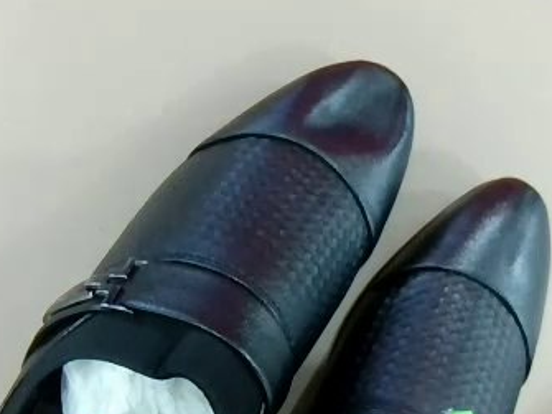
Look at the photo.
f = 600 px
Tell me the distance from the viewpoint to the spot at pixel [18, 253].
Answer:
9.7in
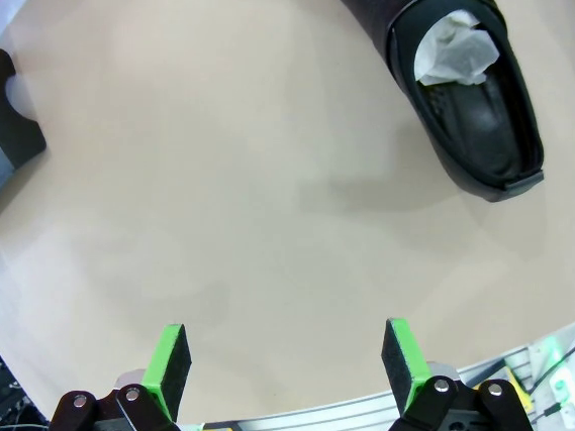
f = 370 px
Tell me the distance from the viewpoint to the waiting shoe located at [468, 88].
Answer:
8.5in
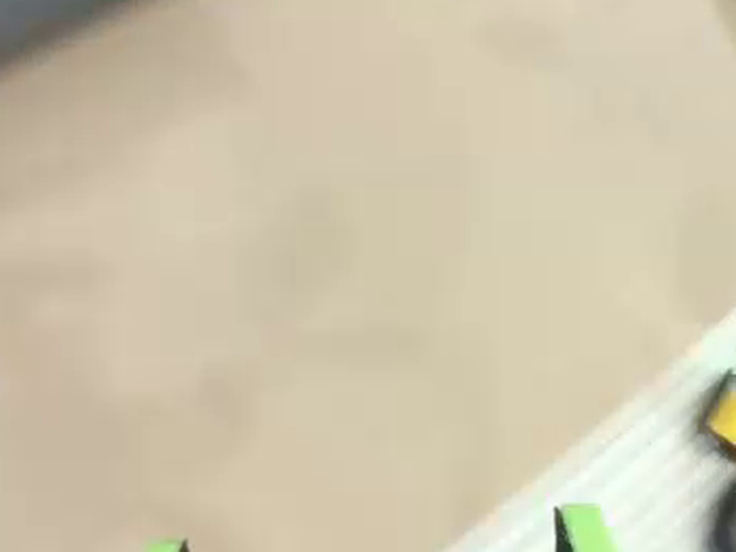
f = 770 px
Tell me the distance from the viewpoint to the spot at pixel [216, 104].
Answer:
16.8in
